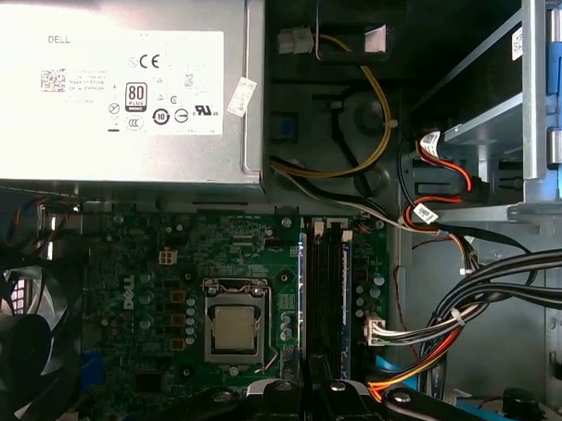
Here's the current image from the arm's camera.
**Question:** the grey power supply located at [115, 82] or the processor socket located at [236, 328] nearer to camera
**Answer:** Going with the grey power supply.

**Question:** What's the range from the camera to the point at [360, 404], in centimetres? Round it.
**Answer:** 9 cm.

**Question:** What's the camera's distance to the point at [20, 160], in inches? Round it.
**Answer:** About 6 in.

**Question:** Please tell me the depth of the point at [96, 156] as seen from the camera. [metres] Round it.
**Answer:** 0.15 m.

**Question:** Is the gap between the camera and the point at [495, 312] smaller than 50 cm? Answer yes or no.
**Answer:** yes

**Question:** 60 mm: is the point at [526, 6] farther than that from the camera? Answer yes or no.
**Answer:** yes

